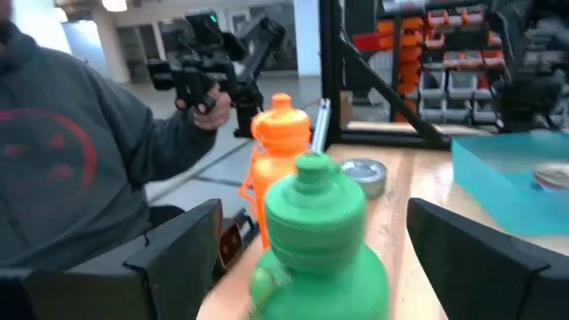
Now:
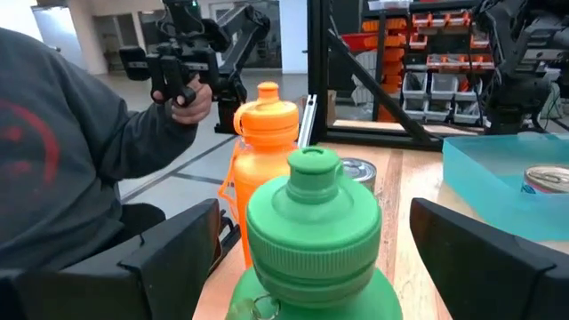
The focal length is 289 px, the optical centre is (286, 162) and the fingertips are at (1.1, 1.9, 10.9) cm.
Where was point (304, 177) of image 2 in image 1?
[305, 174]
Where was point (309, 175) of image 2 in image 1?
[309, 173]
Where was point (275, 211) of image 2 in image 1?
[285, 200]
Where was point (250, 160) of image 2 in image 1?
[267, 162]
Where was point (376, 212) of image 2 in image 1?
[363, 201]
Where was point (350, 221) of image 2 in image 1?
[341, 208]
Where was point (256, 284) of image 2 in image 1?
[272, 258]
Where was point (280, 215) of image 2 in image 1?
[289, 203]
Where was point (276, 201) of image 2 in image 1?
[285, 193]
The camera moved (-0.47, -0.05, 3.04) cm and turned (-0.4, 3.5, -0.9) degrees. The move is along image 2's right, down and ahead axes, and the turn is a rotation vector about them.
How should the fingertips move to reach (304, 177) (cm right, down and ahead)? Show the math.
Same point in image 1: (305, 174)
Lens distortion: small
Corrected for the turn = (305, 174) rotated by (0.4, -3.5, 0.9) degrees = (287, 172)
Parallax in x = 287 - 304 = -17 px
Pixels from centre = 287 - 286 = 1 px
Depth = (focal length * move right - pixels from centre * move ahead) / parallax = (289 * (-0.47) - 1 * 3.04) / (-17) = (-135.83 - 3.04) / (-17) = -138.87 / (-17) = 8.2 cm
Right of the camera = (x - centre x) * depth / focal length = (304 - 286) * 8.2 / 289 = 0.5 cm
Down from the camera = (y - centre y) * depth / focal length = (177 - 162) * 8.2 / 289 = 0.4 cm
From the fingertips = (right, down, depth) - fingertips = (0.5, 0.4, 8.2) - (1.1, 1.9, 10.9) = (-0.6, -1.5, -2.7) cm
Between the fingers? no
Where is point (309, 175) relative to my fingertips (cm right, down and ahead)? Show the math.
Same point in image 1: (309, 173)
Lens distortion: small
Corrected for the turn = (309, 173) rotated by (0.4, -3.5, 0.9) degrees = (291, 171)
Parallax in x = 291 - 309 = -18 px
Pixels from centre = 291 - 286 = 5 px
Depth = (focal length * move right - pixels from centre * move ahead) / parallax = (289 * (-0.47) - 5 * 3.04) / (-18) = (-135.83 - 15.2) / (-18) = -151.03 / (-18) = 8.4 cm
Right of the camera = (x - centre x) * depth / focal length = (309 - 286) * 8.4 / 289 = 0.7 cm
Down from the camera = (y - centre y) * depth / focal length = (175 - 162) * 8.4 / 289 = 0.4 cm
From the fingertips = (right, down, depth) - fingertips = (0.7, 0.4, 8.4) - (1.1, 1.9, 10.9) = (-0.4, -1.5, -2.5) cm
Between the fingers? no
